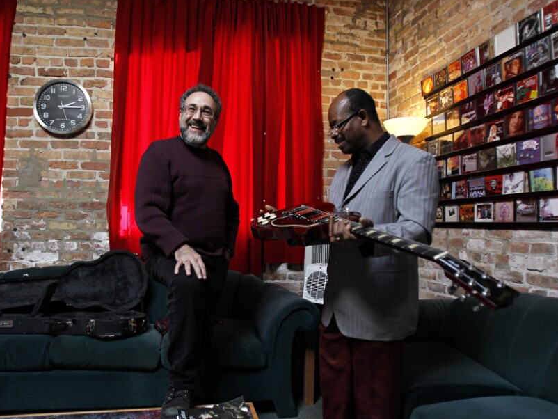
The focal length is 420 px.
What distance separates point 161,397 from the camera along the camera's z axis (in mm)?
2165

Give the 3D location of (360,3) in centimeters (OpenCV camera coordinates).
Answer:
(71, -177, 365)

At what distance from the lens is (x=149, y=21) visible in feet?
10.6

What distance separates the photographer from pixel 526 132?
7.00 ft

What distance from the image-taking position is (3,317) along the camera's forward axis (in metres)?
2.29

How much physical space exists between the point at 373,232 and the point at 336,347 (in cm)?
57

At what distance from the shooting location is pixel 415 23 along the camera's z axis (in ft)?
10.8

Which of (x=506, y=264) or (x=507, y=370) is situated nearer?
(x=507, y=370)

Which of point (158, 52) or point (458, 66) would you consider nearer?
point (458, 66)

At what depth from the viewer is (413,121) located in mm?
2927

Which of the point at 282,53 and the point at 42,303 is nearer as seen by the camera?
the point at 42,303

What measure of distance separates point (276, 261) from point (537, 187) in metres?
1.84

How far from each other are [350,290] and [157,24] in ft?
8.89

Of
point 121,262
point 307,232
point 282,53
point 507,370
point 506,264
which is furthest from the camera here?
point 282,53

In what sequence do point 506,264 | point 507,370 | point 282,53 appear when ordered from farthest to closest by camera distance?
point 282,53, point 506,264, point 507,370

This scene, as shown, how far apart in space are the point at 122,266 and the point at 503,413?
89.5 inches

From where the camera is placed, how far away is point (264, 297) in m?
2.68

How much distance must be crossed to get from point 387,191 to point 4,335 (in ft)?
6.95

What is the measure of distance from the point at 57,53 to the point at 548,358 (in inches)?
142

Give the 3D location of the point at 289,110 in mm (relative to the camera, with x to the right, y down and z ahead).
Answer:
(87, -799, 3400)

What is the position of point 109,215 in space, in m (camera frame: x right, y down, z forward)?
(-1.24, 0.04, 3.07)

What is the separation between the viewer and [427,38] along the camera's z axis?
3.12 metres

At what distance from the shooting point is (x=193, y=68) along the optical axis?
10.8 ft
